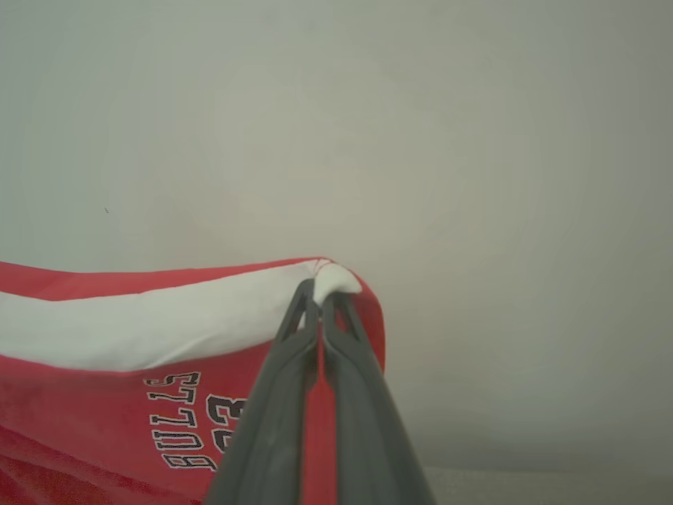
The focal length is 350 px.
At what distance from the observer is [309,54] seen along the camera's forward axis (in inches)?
12.36

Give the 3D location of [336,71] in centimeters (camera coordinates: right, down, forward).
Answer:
(0.0, -15.6, 31.2)

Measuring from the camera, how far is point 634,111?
0.918ft

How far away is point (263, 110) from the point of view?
1.088 ft

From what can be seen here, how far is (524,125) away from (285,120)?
206 millimetres

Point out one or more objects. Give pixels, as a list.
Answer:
- lettering (185, 421)

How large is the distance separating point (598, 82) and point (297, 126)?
0.25 m

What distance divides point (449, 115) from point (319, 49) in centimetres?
12.6

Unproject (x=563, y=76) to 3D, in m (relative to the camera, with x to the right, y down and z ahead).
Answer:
(0.178, -0.138, 0.279)

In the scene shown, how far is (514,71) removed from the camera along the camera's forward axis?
0.936 ft

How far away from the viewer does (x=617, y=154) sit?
288 mm

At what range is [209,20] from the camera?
32.7 centimetres

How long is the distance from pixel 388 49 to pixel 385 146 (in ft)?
0.25

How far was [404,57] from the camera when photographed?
0.30m

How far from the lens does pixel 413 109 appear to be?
0.31 meters
